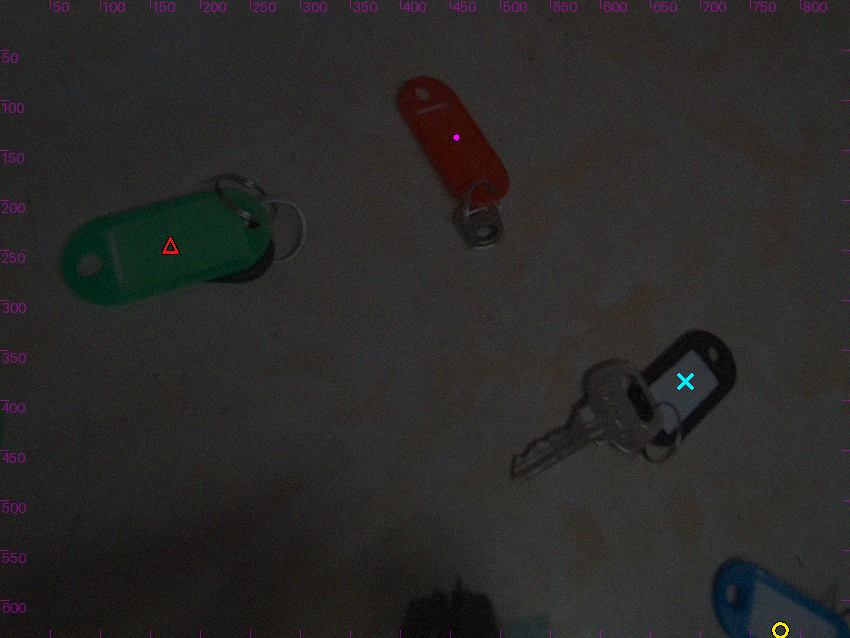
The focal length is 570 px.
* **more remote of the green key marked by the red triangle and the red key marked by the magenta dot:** red key
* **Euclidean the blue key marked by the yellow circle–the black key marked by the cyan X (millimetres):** 72
